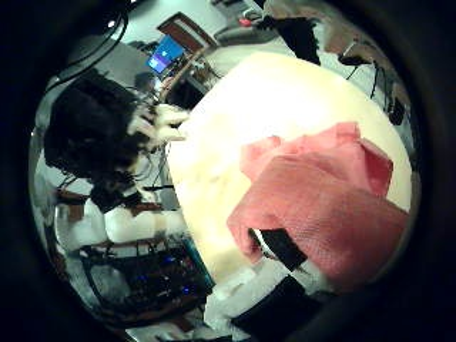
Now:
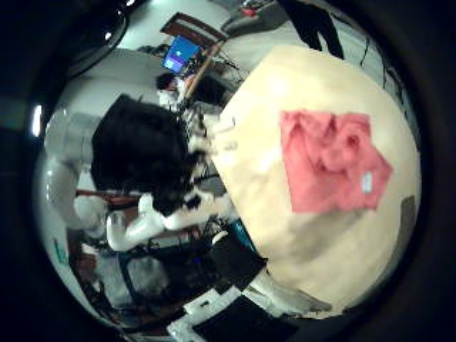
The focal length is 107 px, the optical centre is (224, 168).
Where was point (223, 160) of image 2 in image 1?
[178, 166]
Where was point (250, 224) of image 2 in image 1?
[199, 244]
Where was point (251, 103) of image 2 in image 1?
[213, 110]
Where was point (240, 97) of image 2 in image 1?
[204, 103]
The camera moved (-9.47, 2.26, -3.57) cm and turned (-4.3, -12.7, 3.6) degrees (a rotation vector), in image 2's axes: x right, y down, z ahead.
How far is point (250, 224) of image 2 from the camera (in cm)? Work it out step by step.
Match in image 1: (199, 244)
Lens distortion: too large to triangulate
Depth ≈ 37.7 cm
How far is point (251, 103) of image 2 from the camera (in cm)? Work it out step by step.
Match in image 1: (213, 110)
Lens distortion: too large to triangulate
Depth ≈ 43.1 cm
